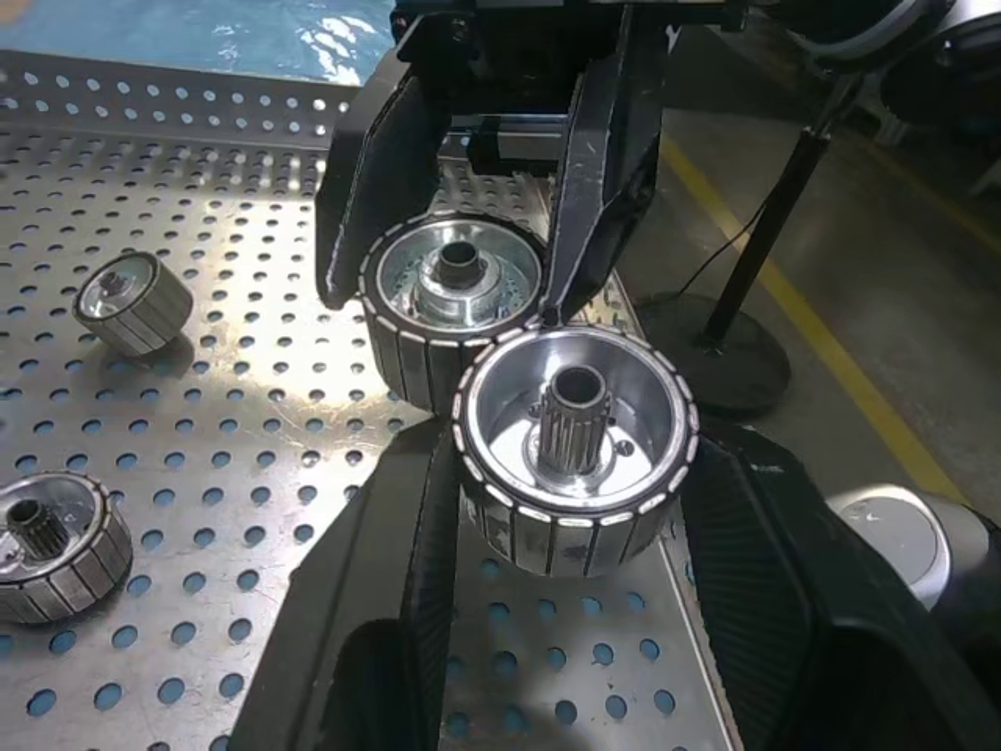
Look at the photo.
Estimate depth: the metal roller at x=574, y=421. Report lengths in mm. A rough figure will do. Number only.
90

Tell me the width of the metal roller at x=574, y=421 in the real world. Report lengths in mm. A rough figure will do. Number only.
36

